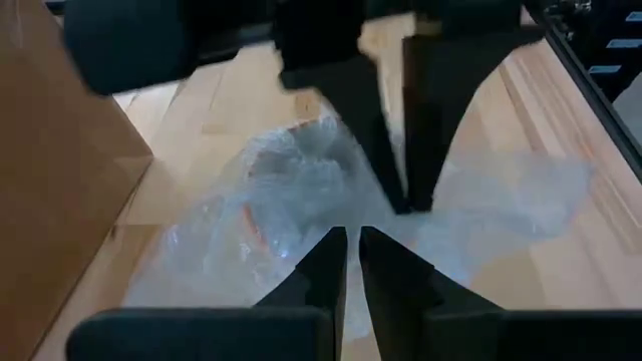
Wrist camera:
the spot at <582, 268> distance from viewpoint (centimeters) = 22.1
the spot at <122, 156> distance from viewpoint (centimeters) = 25.9
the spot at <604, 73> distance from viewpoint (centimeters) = 50.2
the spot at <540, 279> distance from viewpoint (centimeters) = 21.8
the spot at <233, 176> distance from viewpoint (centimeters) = 27.8
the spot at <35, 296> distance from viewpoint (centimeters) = 19.8
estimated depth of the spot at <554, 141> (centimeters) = 29.1
